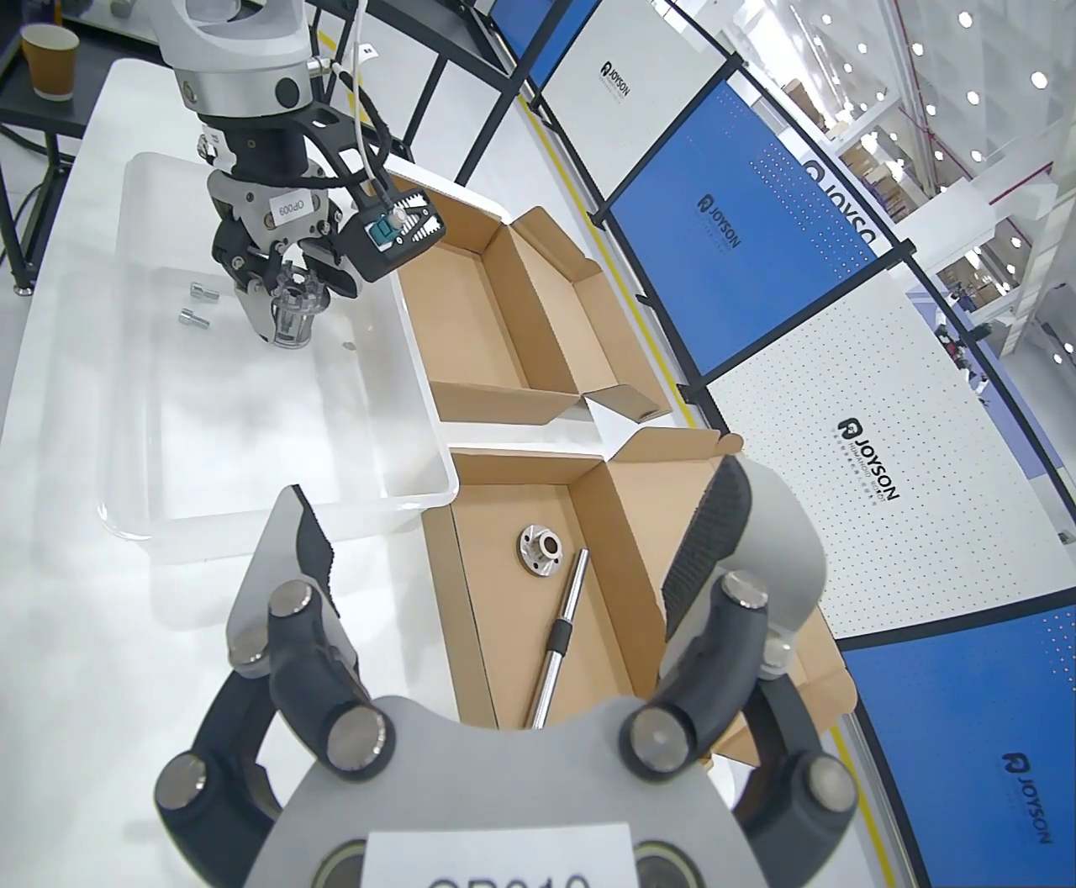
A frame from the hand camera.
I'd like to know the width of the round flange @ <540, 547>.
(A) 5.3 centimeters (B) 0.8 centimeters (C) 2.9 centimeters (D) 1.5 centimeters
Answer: A
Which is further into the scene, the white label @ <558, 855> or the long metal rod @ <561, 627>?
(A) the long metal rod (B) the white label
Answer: A
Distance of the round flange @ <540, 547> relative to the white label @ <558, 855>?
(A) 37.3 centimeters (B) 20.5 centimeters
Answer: A
